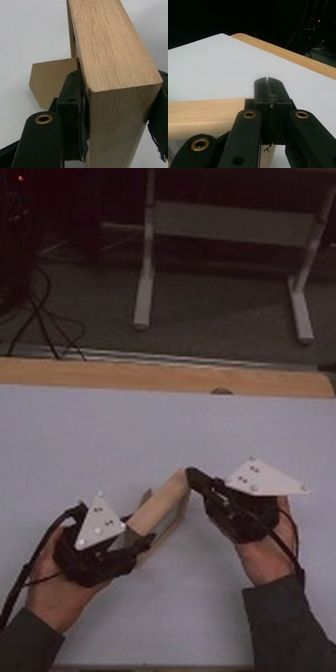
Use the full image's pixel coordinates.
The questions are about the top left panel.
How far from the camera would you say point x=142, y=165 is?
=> 0.17 meters or so.
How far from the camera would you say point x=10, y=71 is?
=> 0.25 meters or so.
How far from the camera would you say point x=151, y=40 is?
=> 0.27 meters or so.
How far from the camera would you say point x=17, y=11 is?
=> 0.33 meters or so.
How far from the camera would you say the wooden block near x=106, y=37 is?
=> 0.08 meters or so.
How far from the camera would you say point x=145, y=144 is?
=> 0.18 meters or so.
